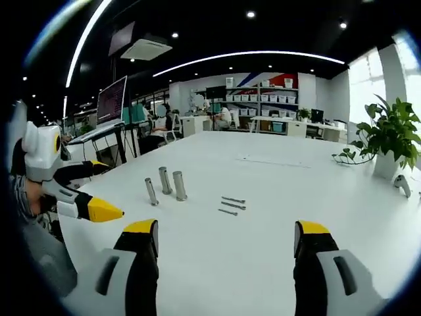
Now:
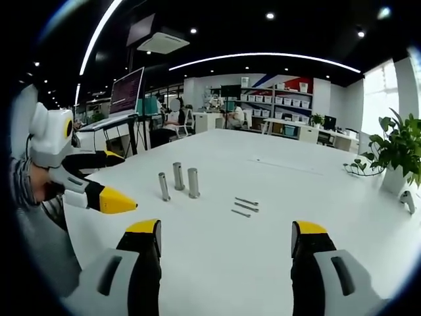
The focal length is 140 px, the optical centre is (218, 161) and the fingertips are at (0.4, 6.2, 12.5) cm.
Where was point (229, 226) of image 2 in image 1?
[217, 225]
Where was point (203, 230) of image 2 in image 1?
[191, 231]
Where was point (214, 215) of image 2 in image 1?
[201, 216]
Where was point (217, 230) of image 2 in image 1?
[205, 231]
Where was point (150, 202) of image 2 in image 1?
[139, 207]
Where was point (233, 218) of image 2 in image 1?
[222, 218]
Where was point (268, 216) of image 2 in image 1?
[257, 214]
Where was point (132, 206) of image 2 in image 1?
[119, 214]
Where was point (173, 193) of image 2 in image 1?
[161, 197]
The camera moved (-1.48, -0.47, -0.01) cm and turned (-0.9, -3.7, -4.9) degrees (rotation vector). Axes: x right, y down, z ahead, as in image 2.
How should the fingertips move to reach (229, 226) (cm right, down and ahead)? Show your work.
Same point in image 1: (217, 225)
Lens distortion: small
With the camera's turn undone = (217, 225) rotated by (0.9, 3.7, 4.9) degrees = (221, 222)
Parallax in x = 221 - 229 = -8 px, too small to triangulate
Depth by eye ≈ 22.1 cm
Right of the camera ≈ 1.9 cm
Down from the camera ≈ 11.1 cm
From the fingertips = (right, down, depth) - fingertips = (1.9, 11.1, 22.1) - (0.4, 6.2, 12.5) = (1.5, 4.9, 9.6) cm
Is that point where the fingertips would close? no
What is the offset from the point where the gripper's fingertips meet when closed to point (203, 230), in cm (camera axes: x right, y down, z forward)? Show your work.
Same point in image 1: (191, 231)
Lens distortion: small
With the camera's turn undone = (191, 231) rotated by (0.9, 3.7, 4.9) degrees = (195, 225)
Parallax in x = 195 - 203 = -8 px, too small to triangulate
Depth by eye ≈ 20.9 cm
Right of the camera ≈ -2.5 cm
Down from the camera ≈ 11.4 cm
From the fingertips = (right, down, depth) - fingertips = (-2.5, 11.4, 20.9) - (0.4, 6.2, 12.5) = (-2.9, 5.2, 8.4) cm
Is that point where the fingertips would close? no
